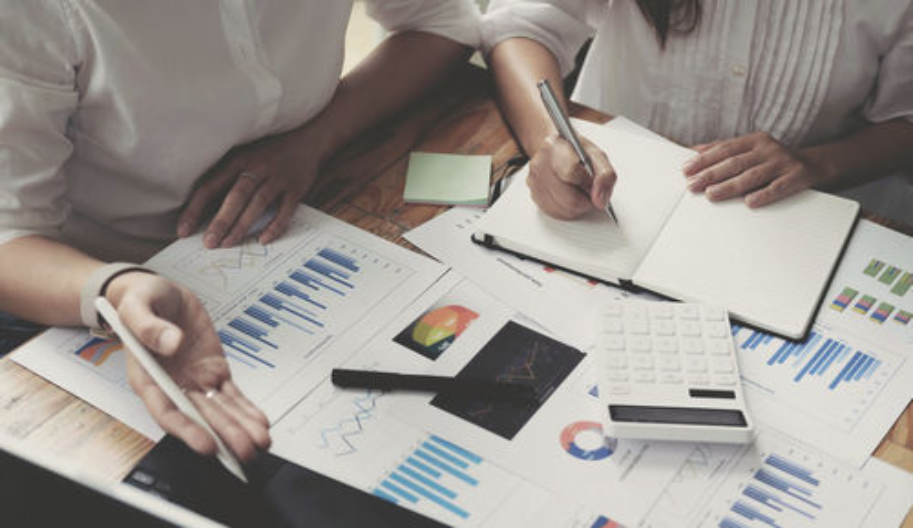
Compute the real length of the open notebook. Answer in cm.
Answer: 25.2 cm
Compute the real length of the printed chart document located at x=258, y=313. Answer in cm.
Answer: 30.5 cm
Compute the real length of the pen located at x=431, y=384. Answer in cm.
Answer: 13.4 cm
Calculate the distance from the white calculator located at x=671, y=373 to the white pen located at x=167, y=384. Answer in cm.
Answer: 32.3 cm
